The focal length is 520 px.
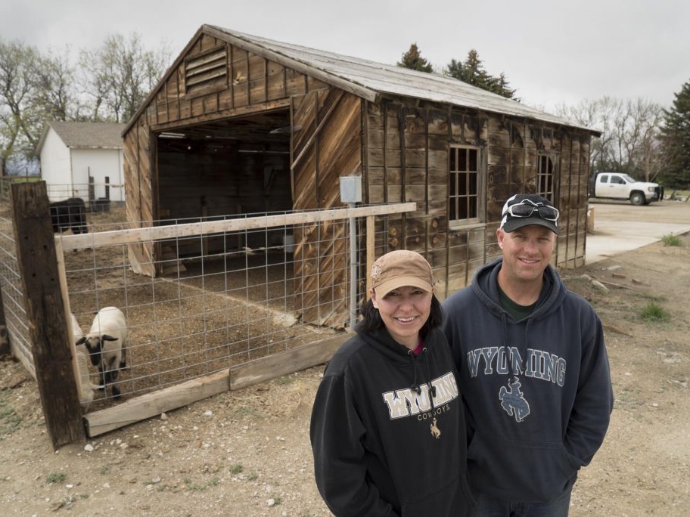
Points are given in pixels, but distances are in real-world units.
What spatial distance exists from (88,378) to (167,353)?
5.58ft

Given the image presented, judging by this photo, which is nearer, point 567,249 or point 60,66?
point 567,249

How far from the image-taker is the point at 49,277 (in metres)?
3.67

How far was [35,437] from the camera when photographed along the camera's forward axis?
4.01m

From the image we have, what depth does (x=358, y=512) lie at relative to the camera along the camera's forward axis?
1679mm

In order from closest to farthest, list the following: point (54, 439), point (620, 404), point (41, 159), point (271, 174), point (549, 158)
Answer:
point (54, 439)
point (620, 404)
point (549, 158)
point (271, 174)
point (41, 159)

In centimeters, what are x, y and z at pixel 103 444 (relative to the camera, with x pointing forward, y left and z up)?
(391, 182, -140)

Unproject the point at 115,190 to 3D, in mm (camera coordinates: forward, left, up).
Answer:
(31980, 14121, 4214)

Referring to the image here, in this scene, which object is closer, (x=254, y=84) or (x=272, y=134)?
(x=254, y=84)

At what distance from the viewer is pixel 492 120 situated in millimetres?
8227

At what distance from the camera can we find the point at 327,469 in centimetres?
165

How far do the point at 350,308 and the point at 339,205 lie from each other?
1.47 m

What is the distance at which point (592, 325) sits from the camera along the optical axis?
6.59 ft

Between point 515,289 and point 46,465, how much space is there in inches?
136

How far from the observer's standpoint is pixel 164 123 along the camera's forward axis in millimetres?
9838

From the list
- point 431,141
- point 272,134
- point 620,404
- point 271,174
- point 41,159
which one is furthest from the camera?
point 41,159

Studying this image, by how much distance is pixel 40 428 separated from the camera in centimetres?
413

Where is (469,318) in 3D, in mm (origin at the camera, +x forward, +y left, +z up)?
(2040, -489, -236)

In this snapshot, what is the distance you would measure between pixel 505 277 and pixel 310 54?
711cm

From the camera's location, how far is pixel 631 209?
28.2m

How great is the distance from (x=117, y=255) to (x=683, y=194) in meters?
41.2

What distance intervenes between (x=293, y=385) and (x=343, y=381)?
339 centimetres
